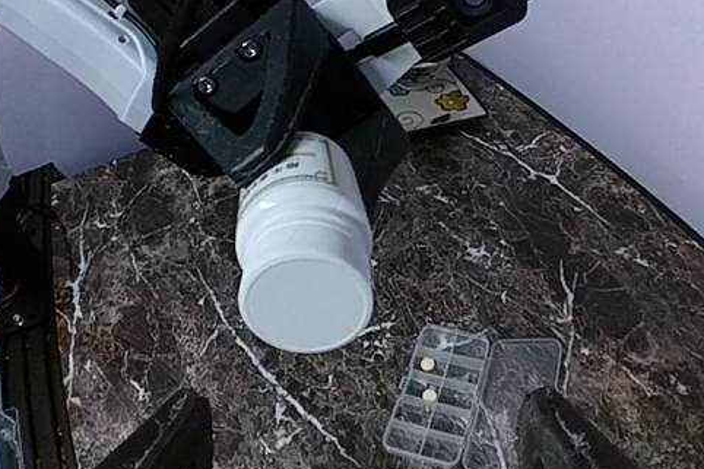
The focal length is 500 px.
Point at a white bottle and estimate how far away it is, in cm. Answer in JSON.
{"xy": [304, 243], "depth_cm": 10.0}
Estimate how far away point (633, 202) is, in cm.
56.7
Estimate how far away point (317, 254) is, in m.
0.098
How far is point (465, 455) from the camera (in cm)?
36.3
